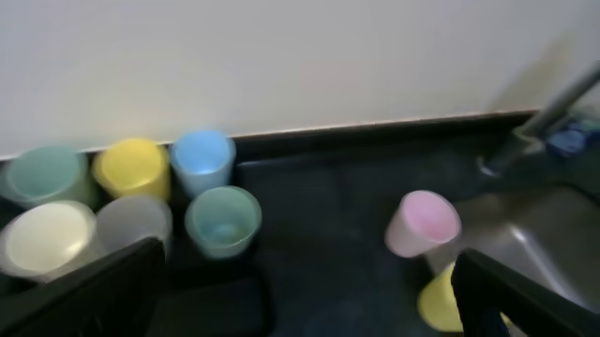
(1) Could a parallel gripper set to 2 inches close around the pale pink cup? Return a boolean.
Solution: false
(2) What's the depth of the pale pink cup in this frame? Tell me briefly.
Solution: The range from the camera to the pale pink cup is 17 inches.
